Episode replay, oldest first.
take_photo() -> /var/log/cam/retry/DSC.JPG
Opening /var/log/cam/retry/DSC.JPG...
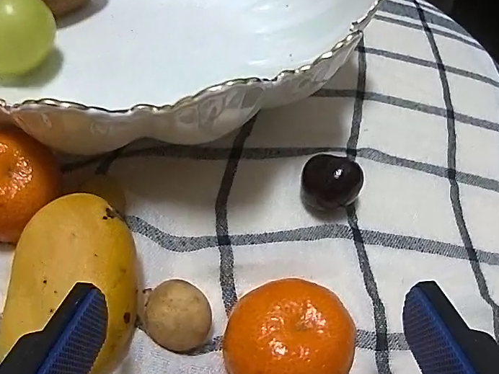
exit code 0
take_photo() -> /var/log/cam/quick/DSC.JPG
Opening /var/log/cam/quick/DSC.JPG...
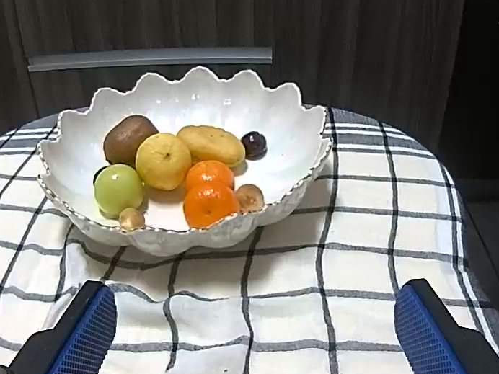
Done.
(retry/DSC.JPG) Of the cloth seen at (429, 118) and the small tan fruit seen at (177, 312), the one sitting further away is the cloth.
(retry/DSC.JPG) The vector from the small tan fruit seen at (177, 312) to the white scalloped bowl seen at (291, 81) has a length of 102 millimetres.
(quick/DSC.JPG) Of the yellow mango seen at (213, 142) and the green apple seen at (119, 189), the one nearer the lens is the green apple.
